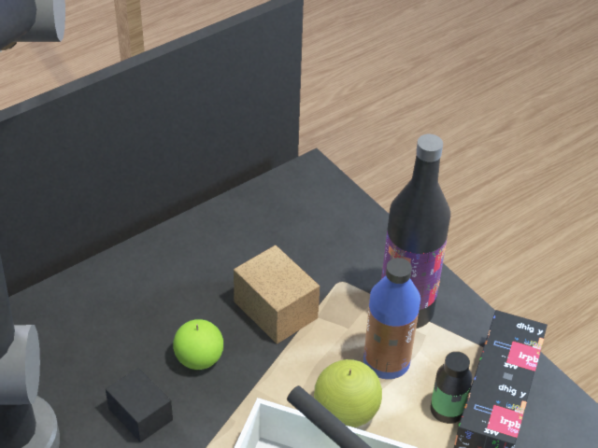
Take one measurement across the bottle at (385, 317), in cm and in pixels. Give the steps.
Real span ≈ 5.9 cm
Endpoints: (368, 315), (416, 321)
Apparent span = √((416 − 368)² + (321 − 315)²) = 48 px
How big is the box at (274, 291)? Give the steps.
Real span ≈ 11.5 cm
Endpoints: (245, 262), (307, 324)
Apparent span = √((307 − 245)² + (324 − 262)²) = 88 px
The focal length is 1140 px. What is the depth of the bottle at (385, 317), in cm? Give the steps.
Distance from the camera = focal length × real span / apparent span = 1140 × 5.9 / 48 = 140.1 cm
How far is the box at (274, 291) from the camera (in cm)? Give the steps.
Distance from the camera = focal length × real span / apparent span = 1140 × 11.5 / 88 = 149.0 cm
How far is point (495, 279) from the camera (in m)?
2.67
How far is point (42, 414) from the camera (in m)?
1.37
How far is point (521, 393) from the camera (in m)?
1.37
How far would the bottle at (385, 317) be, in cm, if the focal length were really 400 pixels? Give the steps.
Distance from the camera = focal length × real span / apparent span = 400 × 5.9 / 48 = 49.2 cm
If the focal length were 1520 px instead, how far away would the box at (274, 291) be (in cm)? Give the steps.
Distance from the camera = focal length × real span / apparent span = 1520 × 11.5 / 88 = 198.6 cm
